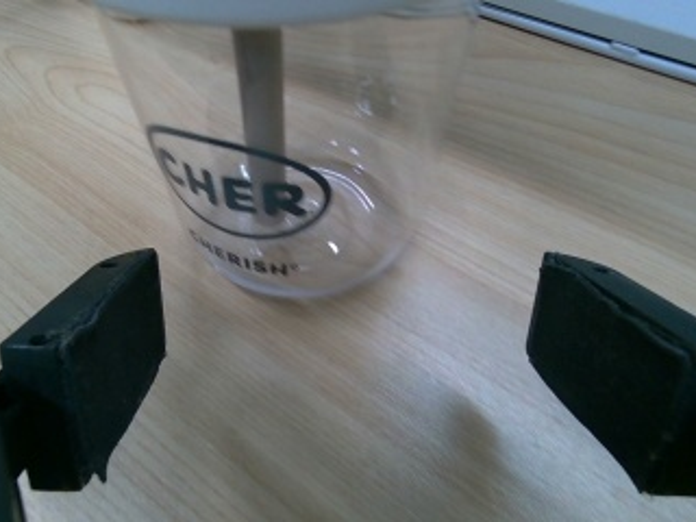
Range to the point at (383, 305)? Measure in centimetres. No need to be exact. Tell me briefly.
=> About 13 cm from the camera.
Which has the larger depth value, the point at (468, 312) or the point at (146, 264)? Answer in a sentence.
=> That would be the point at (468, 312).
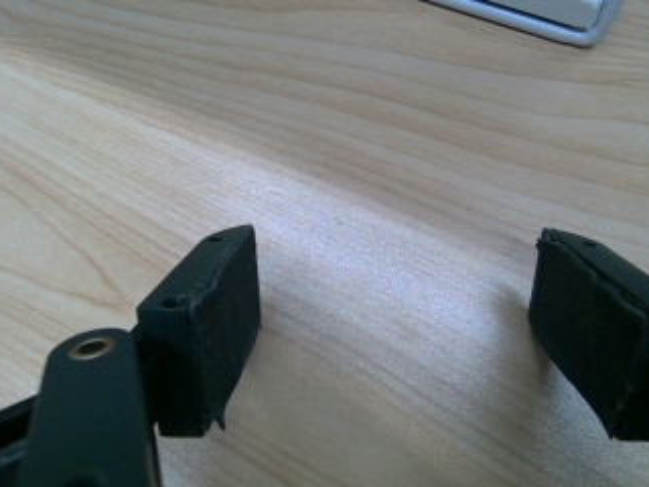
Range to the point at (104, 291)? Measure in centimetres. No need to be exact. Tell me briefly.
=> About 11 cm from the camera.
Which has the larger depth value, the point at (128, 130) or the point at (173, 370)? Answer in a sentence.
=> That would be the point at (128, 130).
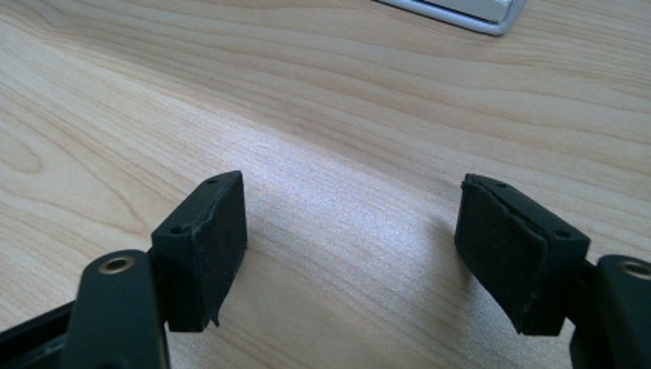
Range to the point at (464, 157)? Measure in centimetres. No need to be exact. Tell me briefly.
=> About 12 cm from the camera.
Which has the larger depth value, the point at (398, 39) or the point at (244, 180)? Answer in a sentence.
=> That would be the point at (398, 39).
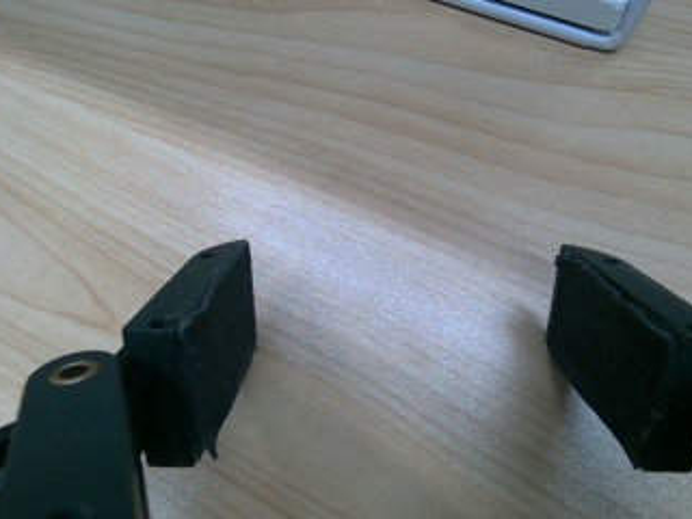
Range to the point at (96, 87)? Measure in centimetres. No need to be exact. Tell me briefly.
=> About 15 cm from the camera.
